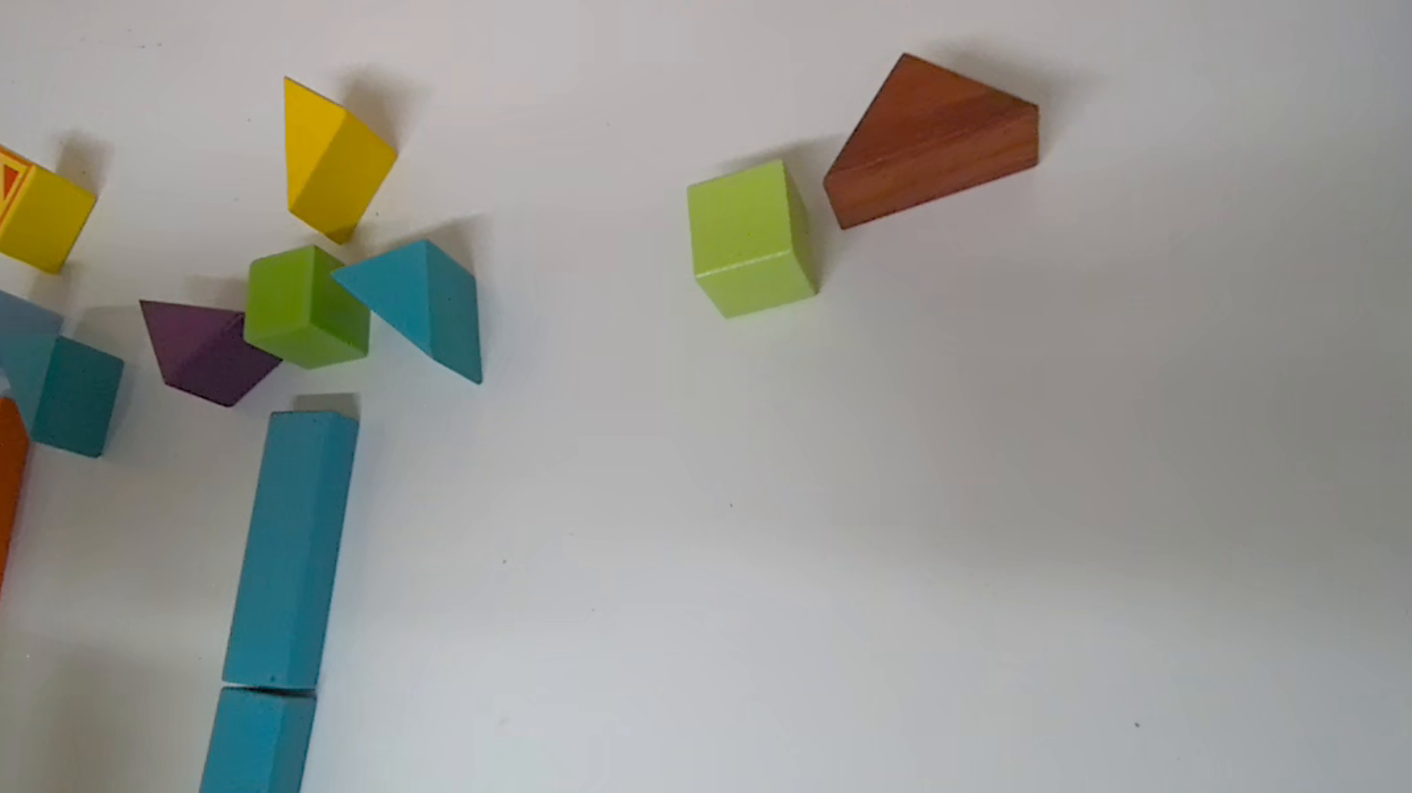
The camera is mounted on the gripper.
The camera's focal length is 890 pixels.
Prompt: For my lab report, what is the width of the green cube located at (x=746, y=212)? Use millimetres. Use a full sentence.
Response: To grasp the green cube located at (x=746, y=212), the gripper must open about 34 mm.

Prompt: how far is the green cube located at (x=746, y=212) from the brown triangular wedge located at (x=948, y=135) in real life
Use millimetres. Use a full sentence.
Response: The estimated distance from the green cube located at (x=746, y=212) to the brown triangular wedge located at (x=948, y=135) is 58 mm.

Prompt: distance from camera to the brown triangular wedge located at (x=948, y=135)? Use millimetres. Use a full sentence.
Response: The brown triangular wedge located at (x=948, y=135) appears at a camera distance of 242 mm.

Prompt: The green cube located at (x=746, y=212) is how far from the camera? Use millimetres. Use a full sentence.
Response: In this image, the depth of the green cube located at (x=746, y=212) is roughly 258 mm.

